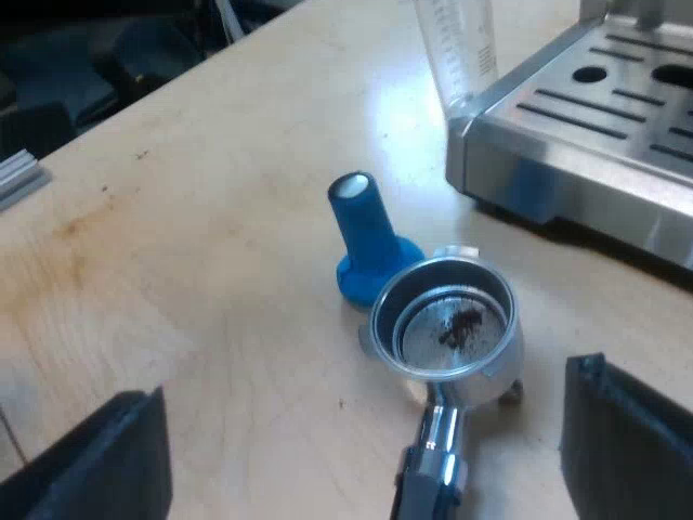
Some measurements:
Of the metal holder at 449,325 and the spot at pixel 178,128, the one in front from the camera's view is the metal holder at 449,325.
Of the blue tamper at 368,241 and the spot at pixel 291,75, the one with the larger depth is the spot at pixel 291,75.
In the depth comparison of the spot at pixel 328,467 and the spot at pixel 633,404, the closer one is the spot at pixel 633,404.
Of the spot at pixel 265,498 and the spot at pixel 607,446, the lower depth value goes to the spot at pixel 607,446.
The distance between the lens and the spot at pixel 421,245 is 39 centimetres.
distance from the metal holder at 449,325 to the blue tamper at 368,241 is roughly 7 centimetres
